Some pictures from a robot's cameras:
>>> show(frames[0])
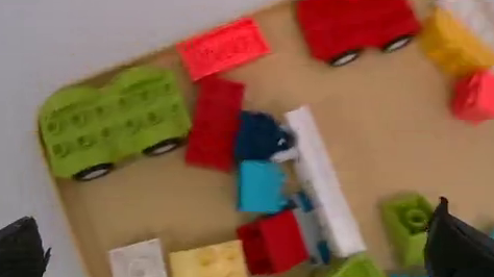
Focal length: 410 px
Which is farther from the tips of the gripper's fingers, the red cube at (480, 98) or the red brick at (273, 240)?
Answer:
the red cube
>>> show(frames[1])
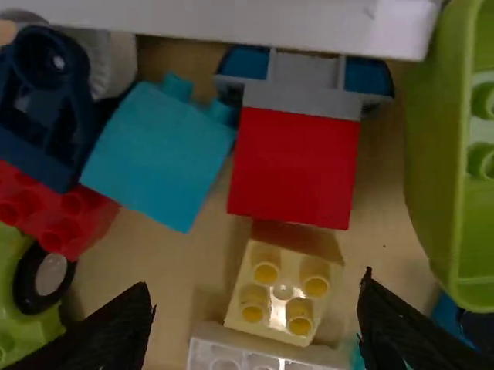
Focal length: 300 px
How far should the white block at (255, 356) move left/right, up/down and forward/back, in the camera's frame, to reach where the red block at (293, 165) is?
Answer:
1.0 centimeters to the right, 7.7 centimeters up, 4.5 centimeters back
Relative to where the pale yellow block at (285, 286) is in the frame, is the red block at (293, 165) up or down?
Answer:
up
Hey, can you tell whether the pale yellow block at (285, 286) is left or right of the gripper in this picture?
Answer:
right
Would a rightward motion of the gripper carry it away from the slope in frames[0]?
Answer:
no
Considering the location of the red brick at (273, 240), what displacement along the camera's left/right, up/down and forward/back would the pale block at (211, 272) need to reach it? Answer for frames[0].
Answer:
4.0 centimeters to the right, 1.9 centimeters up, 0.2 centimeters forward
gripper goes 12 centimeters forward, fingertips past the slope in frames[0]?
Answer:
no
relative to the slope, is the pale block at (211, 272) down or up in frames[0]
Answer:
down
